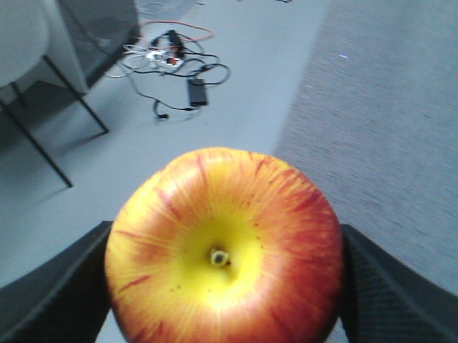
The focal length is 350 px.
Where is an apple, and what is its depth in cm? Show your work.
Pixel: (229, 215)
Endpoints: (107, 245), (341, 245)
Size in pixels = 341 - 107 = 234 px
Actual size ~ 6.4 cm
Distance = focal length * actual size / size in pixels = 350 * 6.4 / 234 = 9.6 cm
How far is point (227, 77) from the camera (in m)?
2.114
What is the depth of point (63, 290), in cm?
8.1
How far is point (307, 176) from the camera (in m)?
0.508
